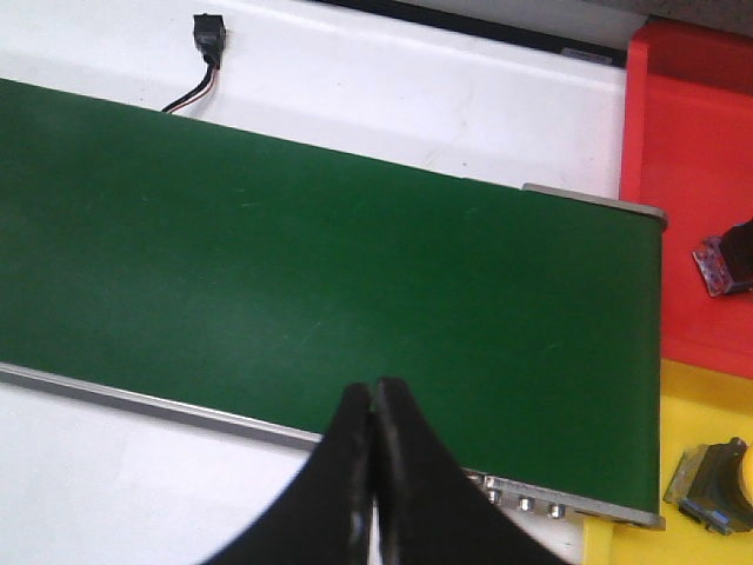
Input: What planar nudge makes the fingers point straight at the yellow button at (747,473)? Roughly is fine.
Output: Right by 159 mm; down by 101 mm
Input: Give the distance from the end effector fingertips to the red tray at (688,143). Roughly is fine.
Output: Roughly 390 mm
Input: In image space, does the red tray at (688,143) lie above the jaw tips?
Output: Yes
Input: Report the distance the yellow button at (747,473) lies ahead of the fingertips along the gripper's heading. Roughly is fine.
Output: Roughly 110 mm
